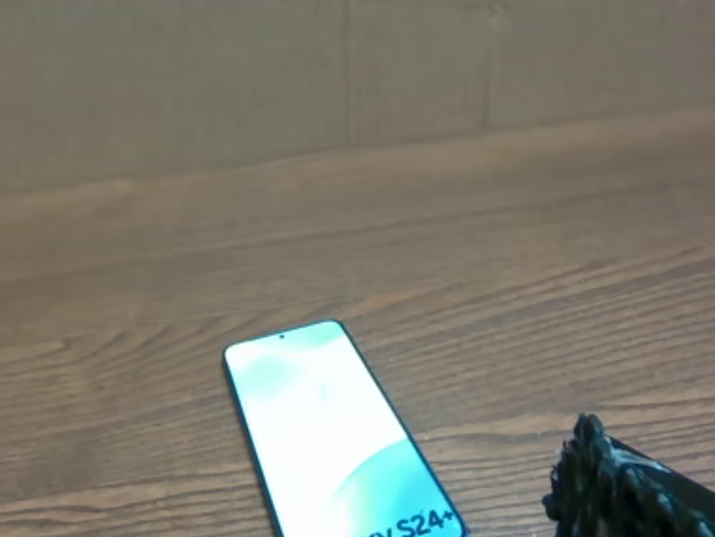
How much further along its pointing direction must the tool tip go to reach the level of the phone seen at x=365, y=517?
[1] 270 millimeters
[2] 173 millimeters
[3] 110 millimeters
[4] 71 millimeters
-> [3] 110 millimeters
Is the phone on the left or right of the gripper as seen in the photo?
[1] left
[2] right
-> [2] right
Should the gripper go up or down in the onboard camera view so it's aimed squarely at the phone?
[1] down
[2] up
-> [1] down
